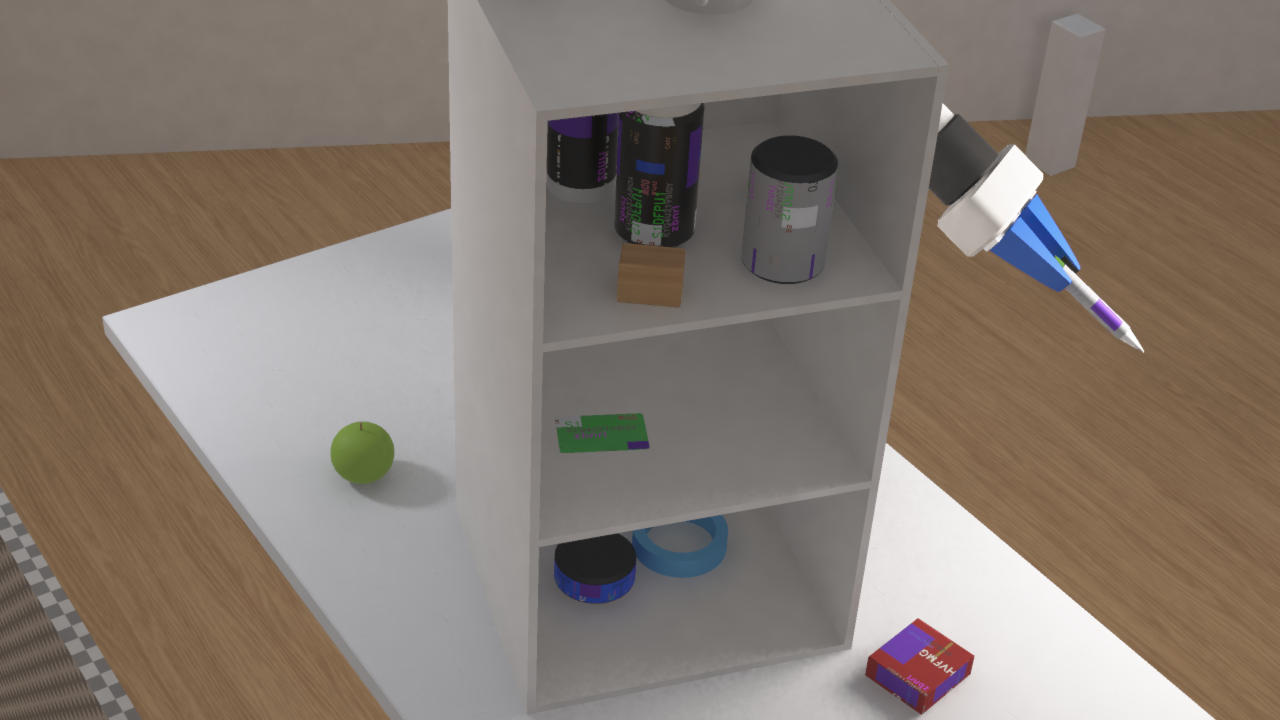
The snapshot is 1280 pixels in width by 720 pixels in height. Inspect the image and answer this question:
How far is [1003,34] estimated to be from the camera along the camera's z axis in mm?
4498

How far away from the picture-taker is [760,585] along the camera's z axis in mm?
1916

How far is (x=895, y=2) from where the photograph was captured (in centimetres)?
439.7

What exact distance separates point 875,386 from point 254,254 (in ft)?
8.448

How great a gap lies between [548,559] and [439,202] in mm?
2382

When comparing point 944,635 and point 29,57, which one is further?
point 29,57

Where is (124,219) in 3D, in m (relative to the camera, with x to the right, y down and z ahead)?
(-1.152, -0.314, 4.097)

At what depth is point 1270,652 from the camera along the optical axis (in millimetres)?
3188

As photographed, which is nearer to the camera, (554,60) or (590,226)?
(554,60)

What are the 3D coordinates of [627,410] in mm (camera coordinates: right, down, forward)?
(-12, 49, 1790)

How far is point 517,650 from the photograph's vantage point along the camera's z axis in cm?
176.8

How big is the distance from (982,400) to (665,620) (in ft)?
6.486

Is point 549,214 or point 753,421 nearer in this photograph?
point 549,214

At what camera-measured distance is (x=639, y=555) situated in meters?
1.933

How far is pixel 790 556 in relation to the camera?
6.410 feet

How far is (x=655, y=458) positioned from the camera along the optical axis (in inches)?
68.26

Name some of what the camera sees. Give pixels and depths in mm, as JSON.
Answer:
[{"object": "marker", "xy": [1099, 309], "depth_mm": 1885}, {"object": "card", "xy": [601, 433], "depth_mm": 1758}]

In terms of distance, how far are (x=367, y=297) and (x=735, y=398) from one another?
2.205 ft
